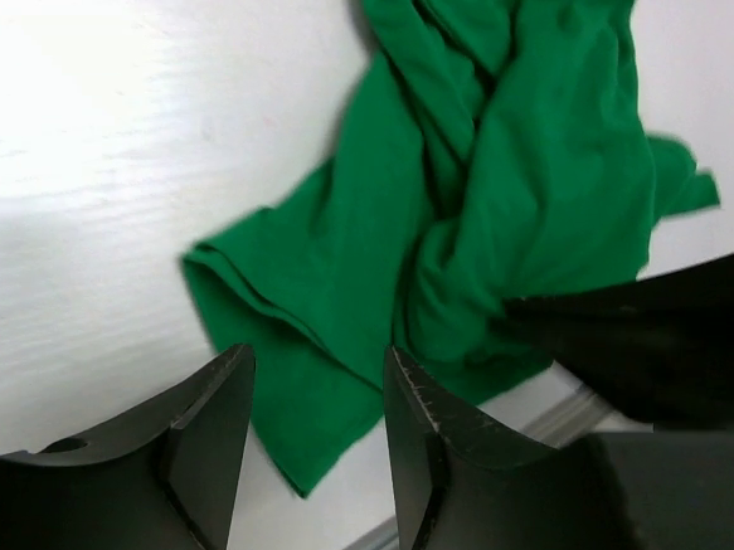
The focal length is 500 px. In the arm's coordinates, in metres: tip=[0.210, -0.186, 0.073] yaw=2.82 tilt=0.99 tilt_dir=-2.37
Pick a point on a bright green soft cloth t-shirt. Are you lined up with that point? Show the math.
Bright green soft cloth t-shirt: pixel (496, 171)
Going straight down, the gripper lands at: (236, 337)
Error right in the picture: about 0.106 m
Error up in the picture: about 0.071 m
Picture right, in the arm's axes = (cos(yaw), sin(yaw)) = (cos(2.82), sin(2.82)) = (-0.949, 0.316)
Picture up, in the arm's axes = (-sin(yaw), cos(yaw)) = (-0.316, -0.949)
Move = error right * picture right + error up * picture up = 0.106 * (-0.949, 0.316) + 0.071 * (-0.316, -0.949) = (-0.123, -0.034) m
Target = tip + move = (0.210, -0.186) + (-0.123, -0.034) = (0.087, -0.220) m
Length of the move = sqrt((-0.123)^2 + (-0.034)^2) = 0.128 m
Lined up (within 0.02 m)? 0.128 >= 0.02, so no
